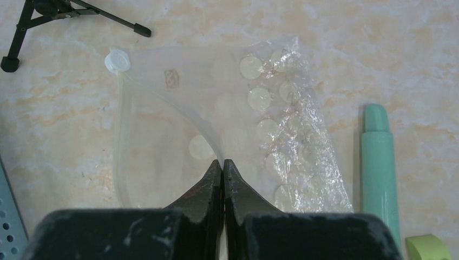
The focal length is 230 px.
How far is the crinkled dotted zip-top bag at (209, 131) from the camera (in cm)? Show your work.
Physical size ≈ 26.4 cm
Endpoints: (117, 138), (323, 124)
Size in the image = √((323 - 117)² + (138 - 124)²) = 206 px
Distance = focal length · physical size / size in the image = 230 · 26.4 / 206 = 29.5 cm
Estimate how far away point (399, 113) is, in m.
0.294
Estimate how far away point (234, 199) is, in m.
0.085
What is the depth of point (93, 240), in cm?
3.1
